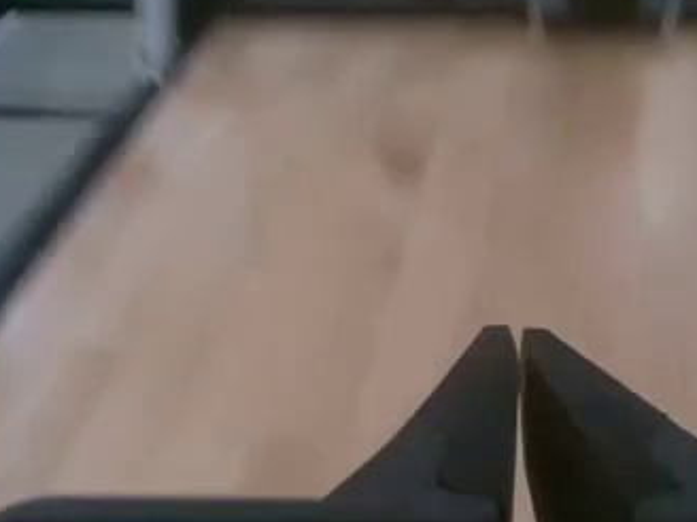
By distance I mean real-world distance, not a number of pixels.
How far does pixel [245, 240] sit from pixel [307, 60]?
8.5 inches
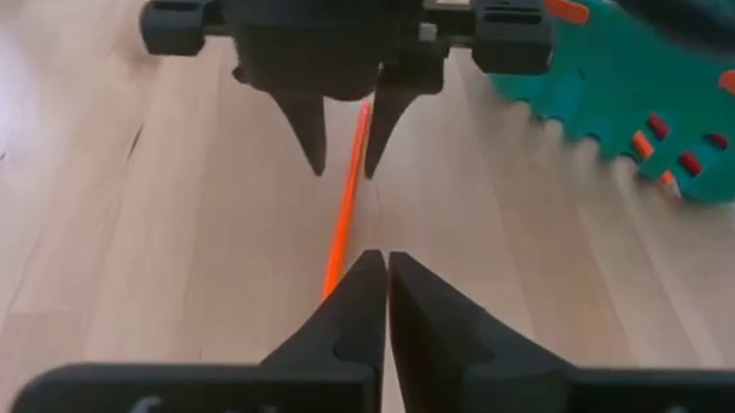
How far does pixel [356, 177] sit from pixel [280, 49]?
6.0 inches
